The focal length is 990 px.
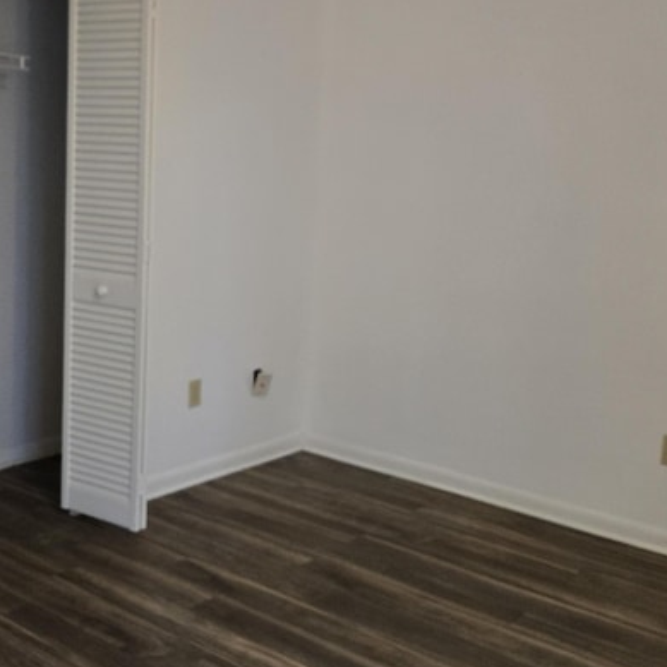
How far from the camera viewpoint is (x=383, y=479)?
4.35 meters

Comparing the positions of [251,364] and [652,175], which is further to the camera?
[251,364]

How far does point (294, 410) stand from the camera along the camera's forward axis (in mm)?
4644

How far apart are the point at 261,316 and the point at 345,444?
718mm

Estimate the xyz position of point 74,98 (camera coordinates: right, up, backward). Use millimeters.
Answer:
(-931, 845, -3485)

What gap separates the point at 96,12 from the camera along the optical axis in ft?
11.2

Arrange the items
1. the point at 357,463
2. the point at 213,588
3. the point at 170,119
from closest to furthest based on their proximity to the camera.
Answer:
the point at 213,588
the point at 170,119
the point at 357,463

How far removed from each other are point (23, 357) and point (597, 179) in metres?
2.48

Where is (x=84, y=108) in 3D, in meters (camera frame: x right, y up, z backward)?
(-0.89, 0.80, -3.47)

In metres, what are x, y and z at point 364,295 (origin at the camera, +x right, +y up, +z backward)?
(0.14, 0.17, -4.45)

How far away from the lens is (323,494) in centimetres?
410

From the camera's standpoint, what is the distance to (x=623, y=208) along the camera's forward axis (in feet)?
12.2

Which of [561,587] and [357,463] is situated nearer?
[561,587]

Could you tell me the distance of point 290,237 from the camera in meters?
4.46

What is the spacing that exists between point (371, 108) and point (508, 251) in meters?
0.91

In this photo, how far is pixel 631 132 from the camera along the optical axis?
3663mm

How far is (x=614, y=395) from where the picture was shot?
12.5 ft

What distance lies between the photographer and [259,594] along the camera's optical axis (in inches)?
124

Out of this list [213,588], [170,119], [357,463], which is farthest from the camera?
[357,463]

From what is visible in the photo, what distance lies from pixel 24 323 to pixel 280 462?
1.29 metres

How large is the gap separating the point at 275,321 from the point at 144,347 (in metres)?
1.07

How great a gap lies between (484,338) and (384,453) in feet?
2.39

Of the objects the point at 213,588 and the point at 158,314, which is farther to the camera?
the point at 158,314
